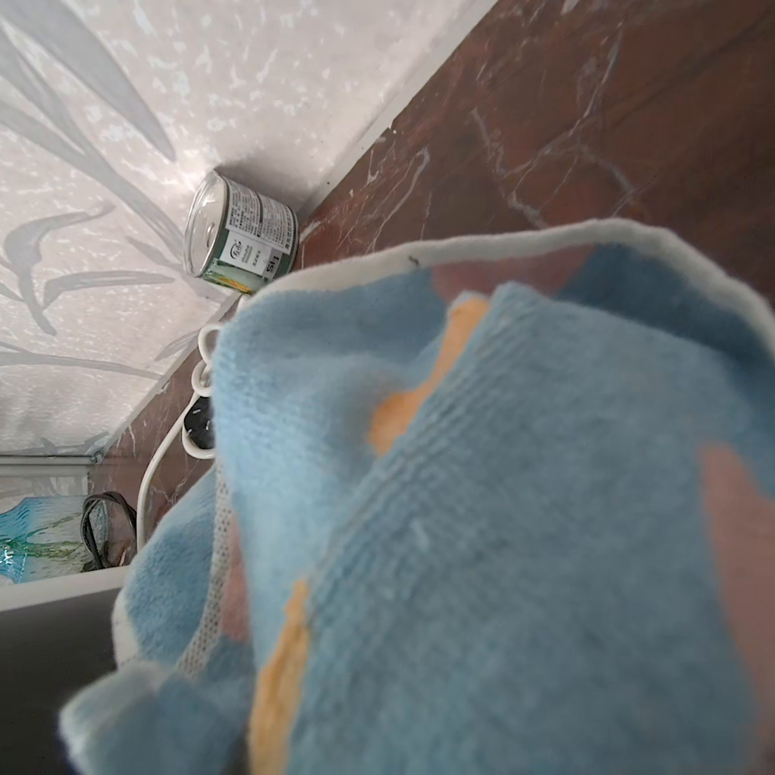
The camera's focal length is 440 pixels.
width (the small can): 9.0 cm.
